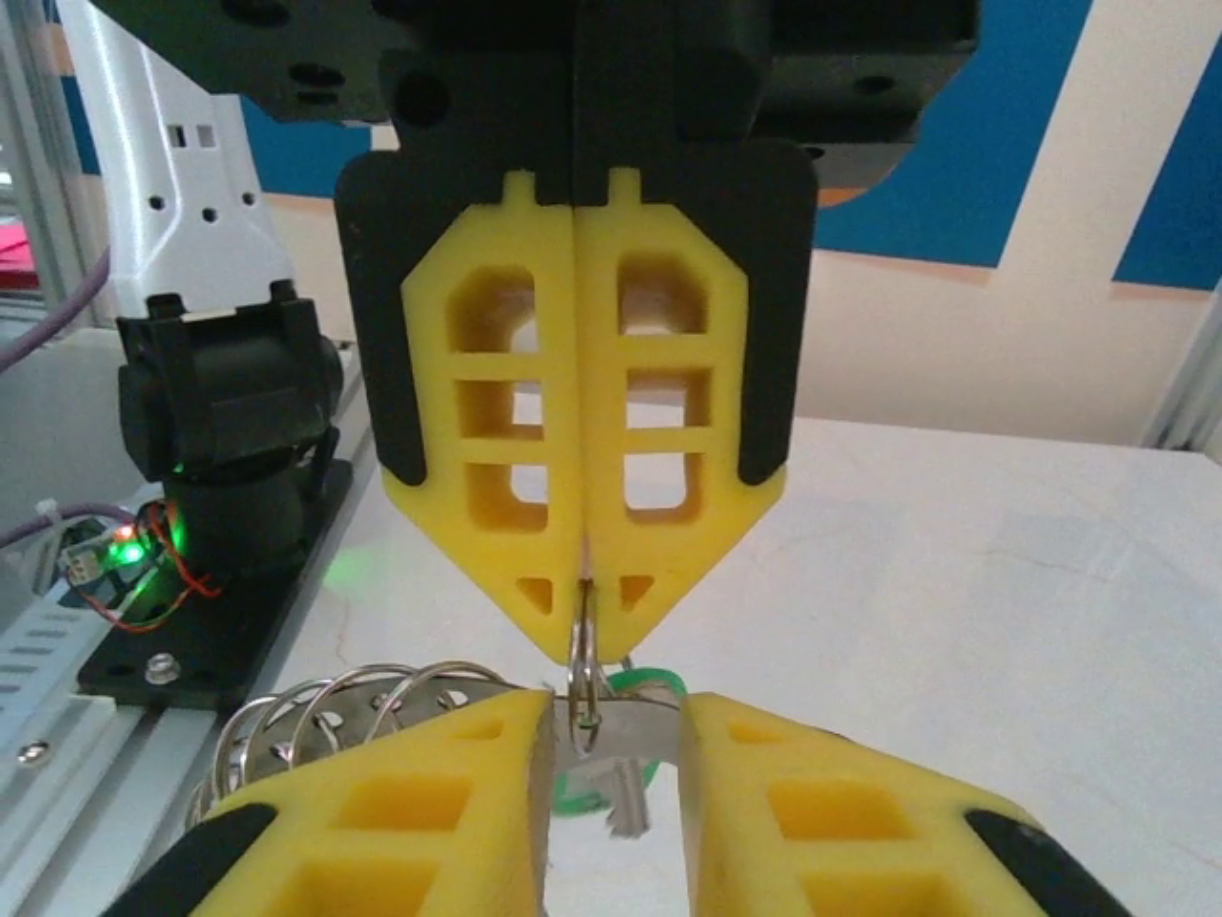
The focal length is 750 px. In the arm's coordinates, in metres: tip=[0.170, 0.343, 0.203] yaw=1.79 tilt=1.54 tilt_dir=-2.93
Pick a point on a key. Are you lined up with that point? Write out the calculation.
Key: pixel (615, 780)
Spot straight below the gripper: (610, 767)
Offset right in the image ≈ 0.002 m
Offset up in the image ≈ 0.008 m
Image right, in the arm's axes = (cos(yaw), sin(yaw)) = (cos(1.79), sin(1.79)) = (-0.217, 0.976)
Image up, in the arm's axes = (-sin(yaw), cos(yaw)) = (-0.976, -0.217)
Move = offset right × image right + offset up × image up = 0.002 × (-0.217, 0.976) + 0.008 × (-0.976, -0.217) = (-0.008, 0.000) m
Goal = tip + move = (0.170, 0.343) + (-0.008, 0.000) = (0.162, 0.343) m
Length of the move = √((-0.008)² + 0.000²) = 0.008 m
Lined up (within 0.02 m)? 0.008 < 0.02, so yes
